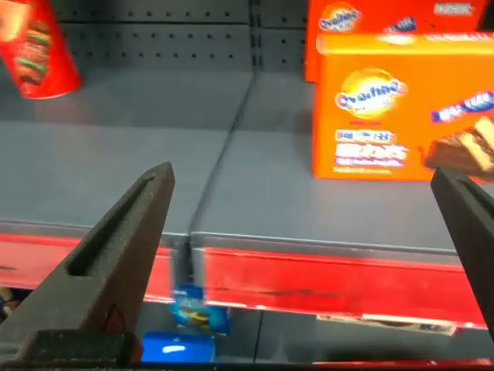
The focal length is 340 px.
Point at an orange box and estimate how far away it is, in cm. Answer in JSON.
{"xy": [475, 103], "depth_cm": 22.8}
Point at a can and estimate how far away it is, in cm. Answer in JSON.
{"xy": [19, 21], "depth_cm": 34.0}
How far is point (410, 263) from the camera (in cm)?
21.8
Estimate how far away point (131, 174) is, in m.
0.282
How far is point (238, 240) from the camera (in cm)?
22.4
